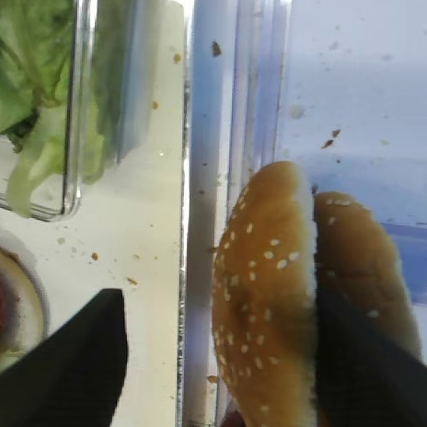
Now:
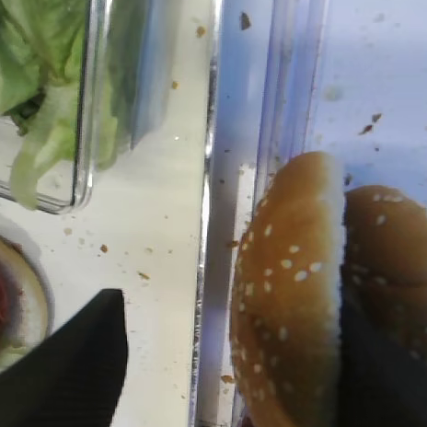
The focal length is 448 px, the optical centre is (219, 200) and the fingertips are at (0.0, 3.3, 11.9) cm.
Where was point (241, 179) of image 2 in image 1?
[219, 190]
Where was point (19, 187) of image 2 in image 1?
[15, 197]
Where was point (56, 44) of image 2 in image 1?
[47, 71]
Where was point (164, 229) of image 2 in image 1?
[149, 237]
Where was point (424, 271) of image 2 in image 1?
[366, 263]
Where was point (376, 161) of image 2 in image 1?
[339, 172]
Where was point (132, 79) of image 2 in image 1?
[117, 101]
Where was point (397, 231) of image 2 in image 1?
[344, 230]
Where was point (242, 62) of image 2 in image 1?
[215, 85]
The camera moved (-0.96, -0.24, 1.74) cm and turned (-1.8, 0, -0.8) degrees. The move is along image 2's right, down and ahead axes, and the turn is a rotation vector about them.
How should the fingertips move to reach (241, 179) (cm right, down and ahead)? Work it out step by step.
In image 1: (219, 190)
Lens distortion: small
Without the rotation = (219, 190) rotated by (1.8, 0, 0.8) degrees = (219, 176)
Shift in x = 219 - 241 = -22 px
Pixels from centre = 219 - 219 = 0 px
Depth = (focal length * move right - pixels from centre * move ahead) / shift = (448 * (-0.96) - 0 * 1.74) / (-22) = (-430.08 - 0) / (-22) = -430.08 / (-22) = 19.5 cm
Right of the camera = (x - centre x) * depth / focal length = (241 - 219) * 19.5 / 448 = 1.0 cm
Down from the camera = (y - centre y) * depth / focal length = (179 - 200) * 19.5 / 448 = -0.9 cm
Offset = (right, down, depth) - fingertips = (1.0, -0.9, 19.5) - (0.0, 3.3, 11.9) = (1.0, -4.2, 7.6) cm
Between the fingers? no
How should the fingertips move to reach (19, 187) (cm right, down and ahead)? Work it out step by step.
In image 1: (15, 197)
Lens distortion: small
Without the rotation = (15, 197) rotated by (1.8, 0, 0.8) degrees = (15, 180)
Shift in y = 180 - 187 = -7 px, too small to triangulate
Depth: about 15.3 cm
Right of the camera = (x - centre x) * depth / focal length = (19 - 219) * 15.3 / 448 = -6.8 cm
Down from the camera = (y - centre y) * depth / focal length = (187 - 200) * 15.3 / 448 = -0.4 cm
Offset = (right, down, depth) - fingertips = (-6.8, -0.4, 15.3) - (0.0, 3.3, 11.9) = (-6.8, -3.7, 3.4) cm
Between the fingers? no
